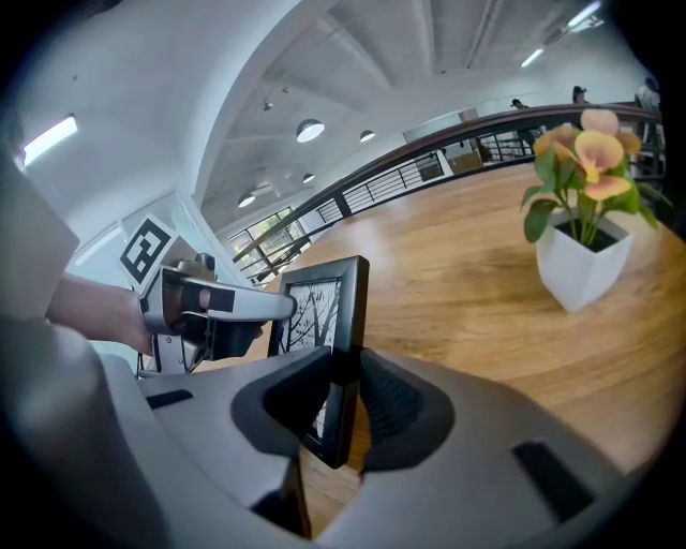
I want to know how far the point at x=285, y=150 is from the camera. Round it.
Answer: 4.1 m
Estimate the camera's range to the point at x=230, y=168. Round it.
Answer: 3.3 m
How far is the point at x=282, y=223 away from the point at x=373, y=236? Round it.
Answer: 1.2 m
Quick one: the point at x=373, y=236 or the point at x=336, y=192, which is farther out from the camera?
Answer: the point at x=336, y=192
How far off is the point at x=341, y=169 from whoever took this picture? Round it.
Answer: 5.7 m
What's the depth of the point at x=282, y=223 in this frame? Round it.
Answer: 1.4 m
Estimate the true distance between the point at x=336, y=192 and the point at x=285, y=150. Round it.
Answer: 4.8 m
